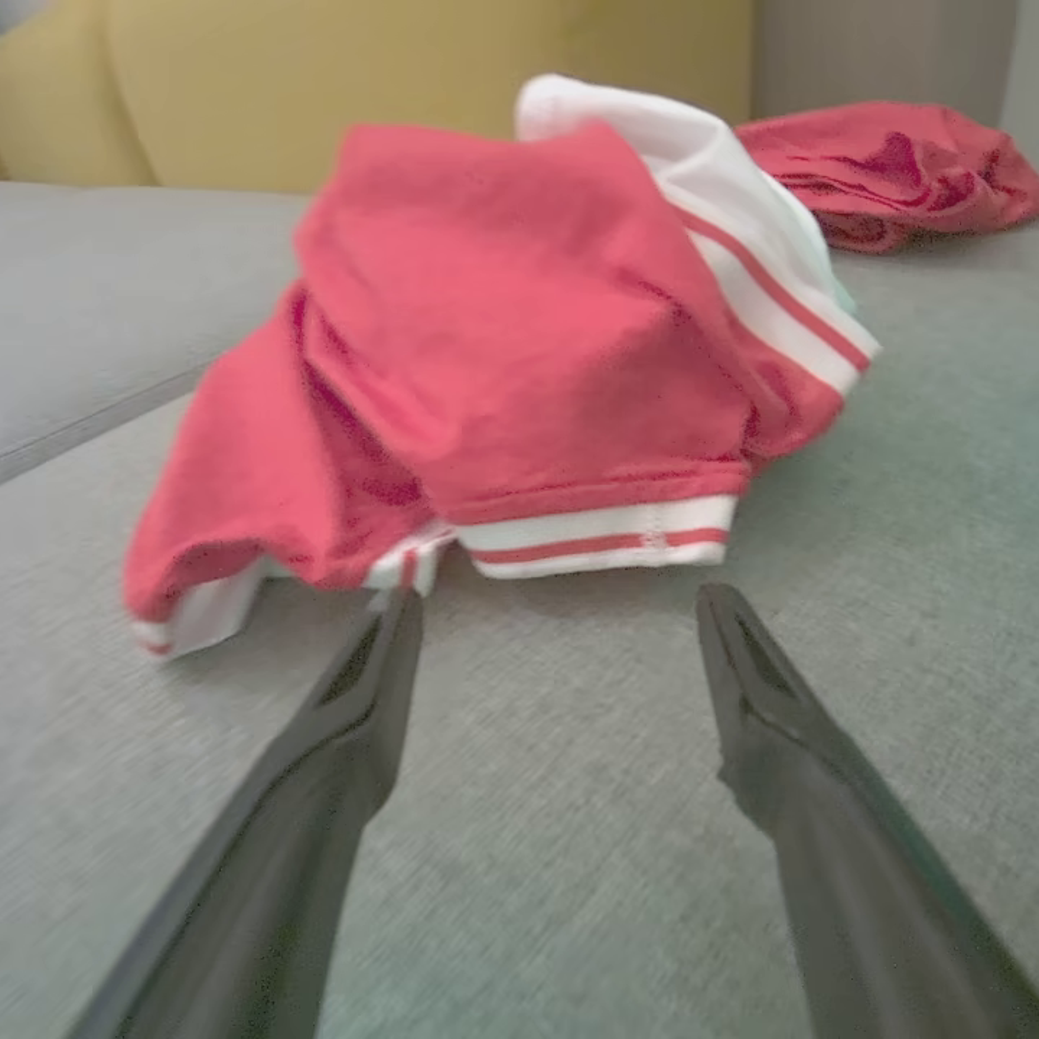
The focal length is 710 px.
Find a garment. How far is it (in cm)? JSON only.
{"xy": [563, 336], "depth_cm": 15.5}
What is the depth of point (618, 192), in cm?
15.7
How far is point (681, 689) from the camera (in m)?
0.156
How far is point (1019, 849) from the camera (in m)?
0.127
